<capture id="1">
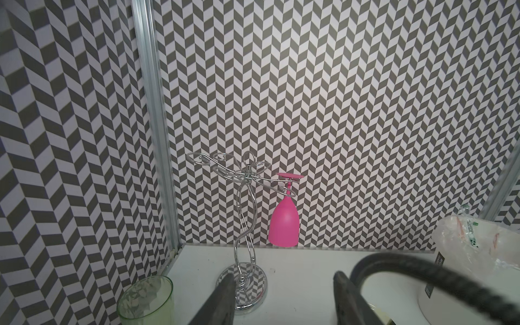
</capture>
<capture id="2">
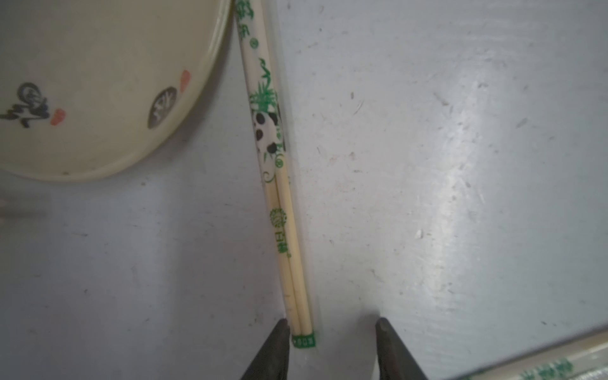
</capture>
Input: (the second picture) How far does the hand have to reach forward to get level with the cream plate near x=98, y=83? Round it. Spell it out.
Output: Four centimetres
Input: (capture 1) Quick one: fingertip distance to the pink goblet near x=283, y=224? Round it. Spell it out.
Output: Thirty-seven centimetres
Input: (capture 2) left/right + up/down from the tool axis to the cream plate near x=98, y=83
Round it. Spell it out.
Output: Ten centimetres left, nine centimetres up
